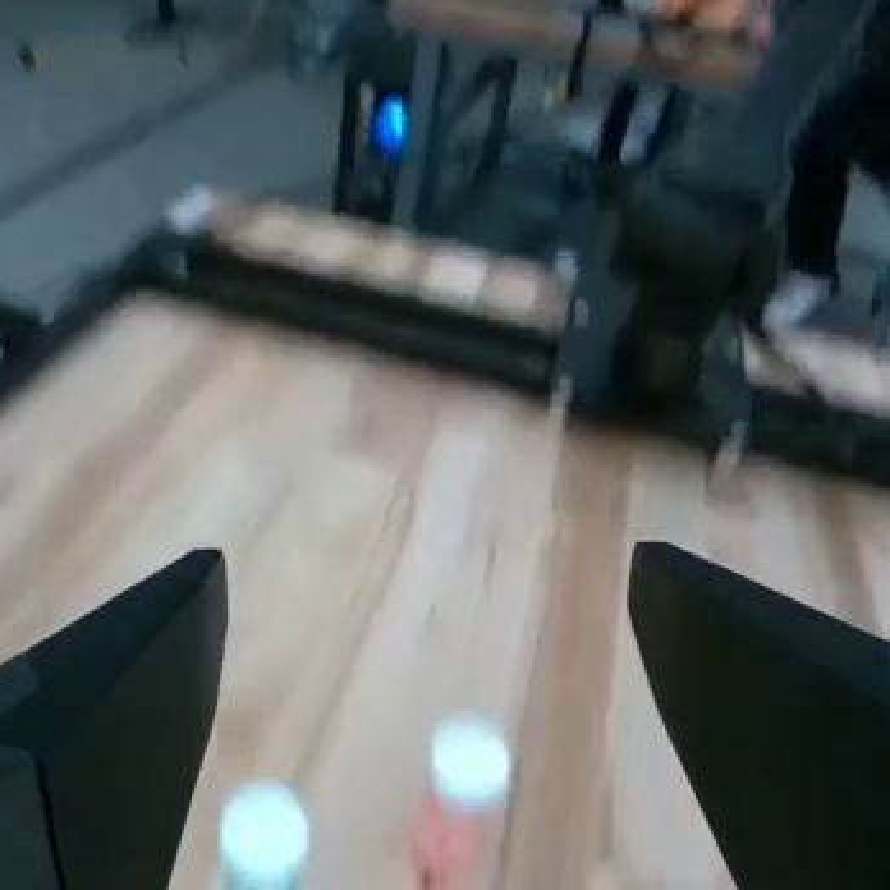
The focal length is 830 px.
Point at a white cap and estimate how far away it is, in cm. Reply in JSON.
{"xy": [264, 822], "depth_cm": 24.4}
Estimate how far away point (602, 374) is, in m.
0.53
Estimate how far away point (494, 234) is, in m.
2.32
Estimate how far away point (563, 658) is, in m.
0.38
